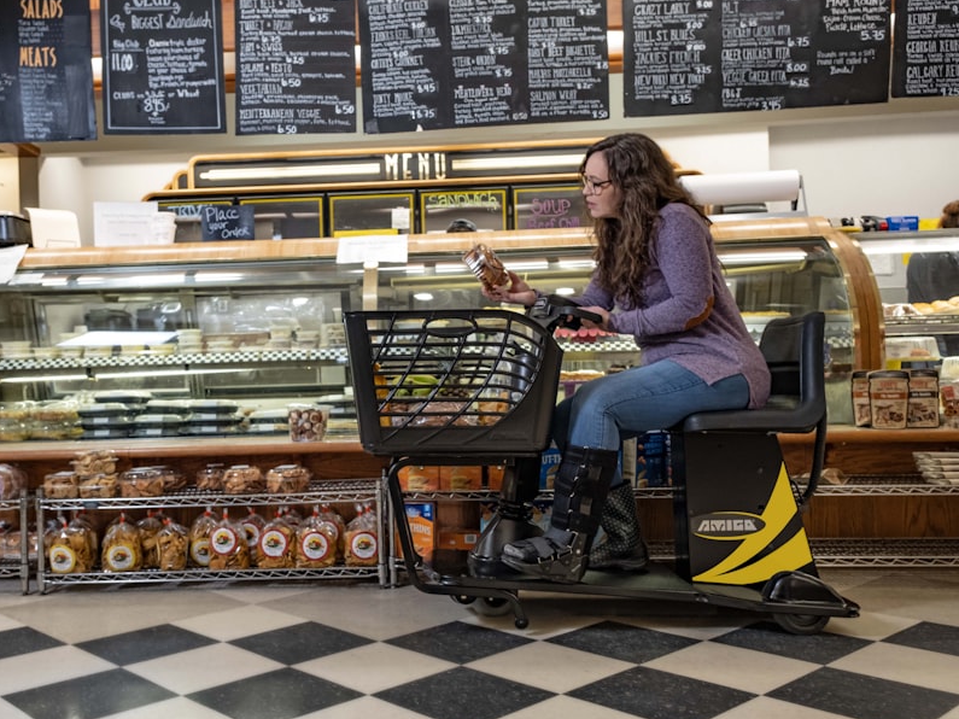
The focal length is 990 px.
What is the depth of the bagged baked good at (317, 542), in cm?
335.5
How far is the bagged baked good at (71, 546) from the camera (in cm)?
338.1
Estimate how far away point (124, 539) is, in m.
3.38
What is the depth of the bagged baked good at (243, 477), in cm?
340.6
